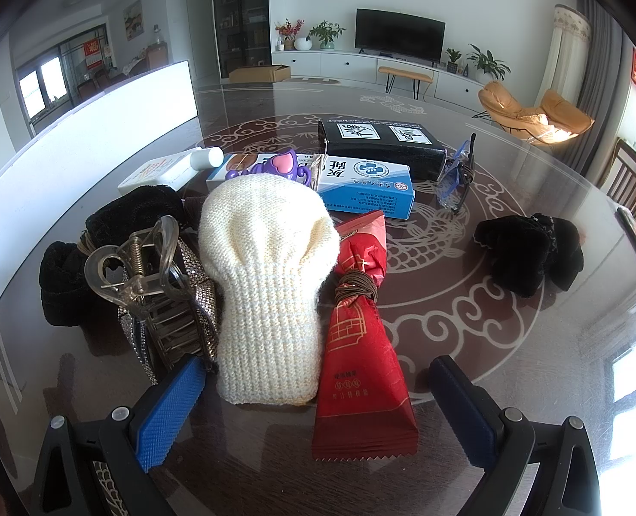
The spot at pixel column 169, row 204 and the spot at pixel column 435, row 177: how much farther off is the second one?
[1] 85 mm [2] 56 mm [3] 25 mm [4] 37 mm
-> 1
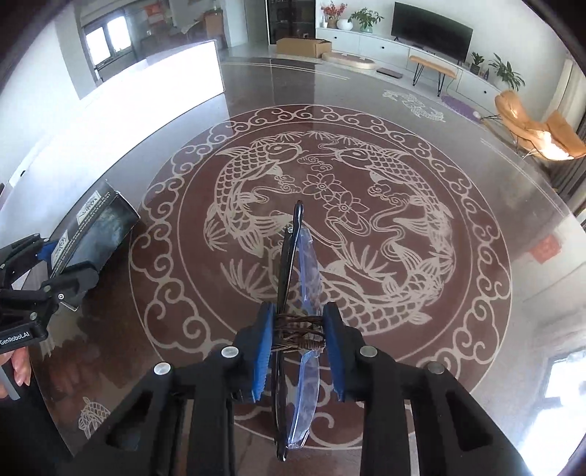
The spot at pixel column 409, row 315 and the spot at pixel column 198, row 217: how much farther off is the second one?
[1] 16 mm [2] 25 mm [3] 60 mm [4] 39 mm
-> 4
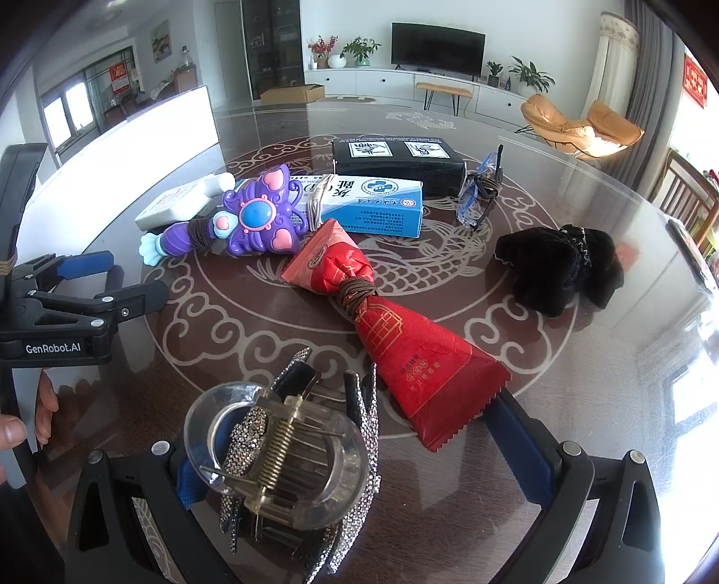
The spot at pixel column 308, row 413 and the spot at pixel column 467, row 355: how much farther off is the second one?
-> 22 mm.
